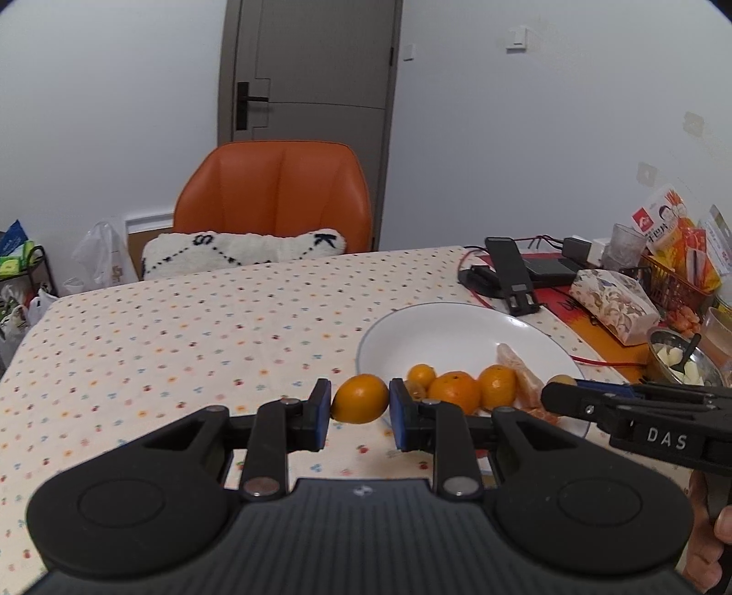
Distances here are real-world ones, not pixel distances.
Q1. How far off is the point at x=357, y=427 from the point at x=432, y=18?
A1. 1.674m

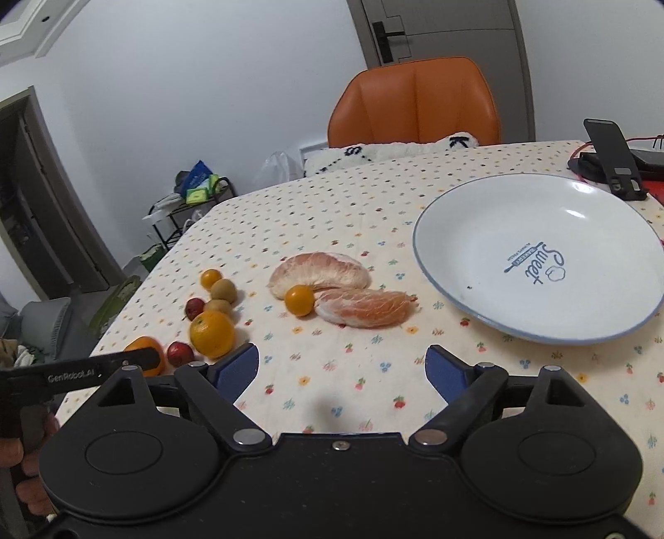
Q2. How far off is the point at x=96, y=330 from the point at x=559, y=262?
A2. 2.605m

